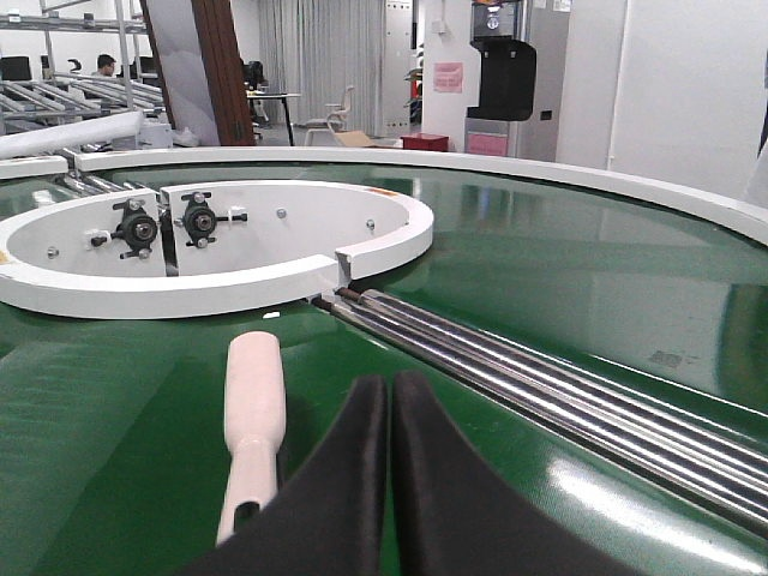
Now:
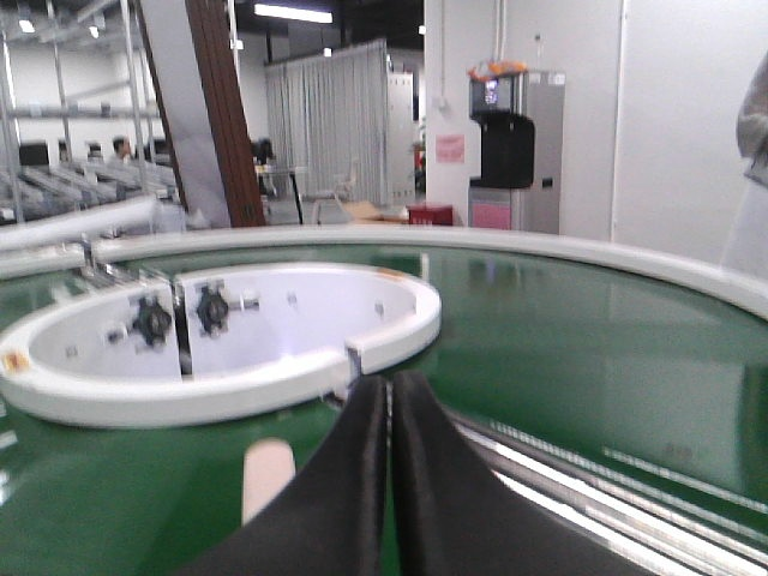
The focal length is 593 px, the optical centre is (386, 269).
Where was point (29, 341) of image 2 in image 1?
[9, 239]
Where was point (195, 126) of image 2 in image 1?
[183, 40]
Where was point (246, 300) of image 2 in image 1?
[234, 215]
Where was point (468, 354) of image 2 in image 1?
[458, 266]
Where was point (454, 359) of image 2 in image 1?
[444, 270]
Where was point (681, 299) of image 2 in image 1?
[675, 223]
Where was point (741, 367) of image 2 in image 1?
[728, 285]
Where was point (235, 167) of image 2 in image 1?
[225, 84]
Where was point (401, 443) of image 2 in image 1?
on the gripper
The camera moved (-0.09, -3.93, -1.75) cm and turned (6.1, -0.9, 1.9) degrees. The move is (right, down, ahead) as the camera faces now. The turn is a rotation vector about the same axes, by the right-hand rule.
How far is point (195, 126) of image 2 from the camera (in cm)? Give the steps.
Same point in image 1: (183, 40)
Lens distortion: small
Without the rotation = (183, 40) rotated by (-6.1, 0.9, -1.9) degrees = (194, 117)
Disparity in y = 117 - 126 = -9 px, too small to triangulate
Estimated depth ≈ 207.8 cm
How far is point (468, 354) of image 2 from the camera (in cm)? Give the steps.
Same point in image 1: (458, 266)
Lens distortion: small
Without the rotation = (458, 266) rotated by (-6.1, 0.9, -1.9) degrees = (469, 327)
Disparity in y = 327 - 354 = -27 px
Pixels from centre = 327 - 269 = 58 px
Depth = (focal length × move down - pixels from centre × move ahead) / disparity = (593 × (-3.93) - 58 × (-1.75)) / (-27) = (-2330.49 - (-101.5)) / (-27) = -2228.99 / (-27) = 82.6 cm
